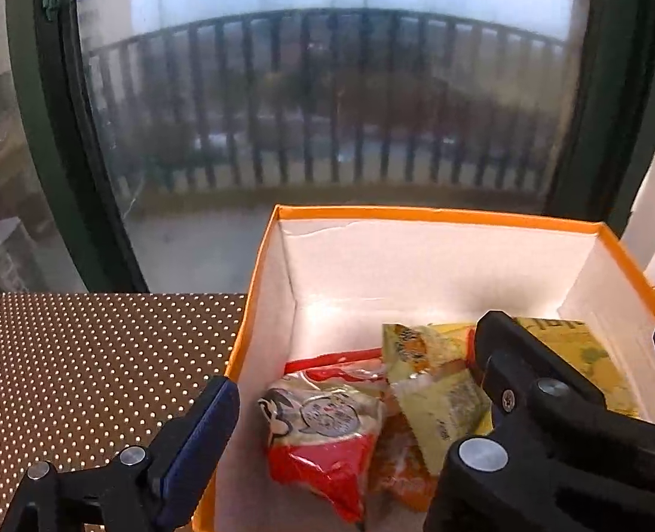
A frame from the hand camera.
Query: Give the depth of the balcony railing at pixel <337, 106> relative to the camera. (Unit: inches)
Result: about 17.6 inches
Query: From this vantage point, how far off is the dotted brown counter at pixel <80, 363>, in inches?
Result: about 12.1 inches
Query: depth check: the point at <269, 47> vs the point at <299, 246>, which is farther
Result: the point at <269, 47>
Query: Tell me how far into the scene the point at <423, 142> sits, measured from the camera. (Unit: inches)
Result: about 18.6 inches
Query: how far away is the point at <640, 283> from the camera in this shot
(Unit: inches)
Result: about 8.4 inches
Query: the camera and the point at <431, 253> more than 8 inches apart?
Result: yes
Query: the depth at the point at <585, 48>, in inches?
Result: about 13.6 inches
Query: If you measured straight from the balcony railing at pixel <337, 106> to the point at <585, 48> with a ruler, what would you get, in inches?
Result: about 14.3 inches
